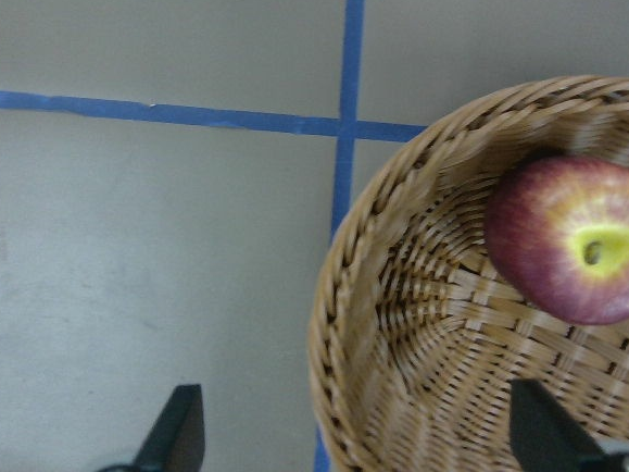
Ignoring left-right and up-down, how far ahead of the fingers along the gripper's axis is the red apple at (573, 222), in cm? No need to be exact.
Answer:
5 cm.
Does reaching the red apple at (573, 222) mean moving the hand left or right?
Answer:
Right.
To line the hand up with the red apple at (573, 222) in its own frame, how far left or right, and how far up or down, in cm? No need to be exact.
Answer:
9 cm right; 5 cm up.
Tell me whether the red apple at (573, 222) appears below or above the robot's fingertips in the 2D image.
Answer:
Above.
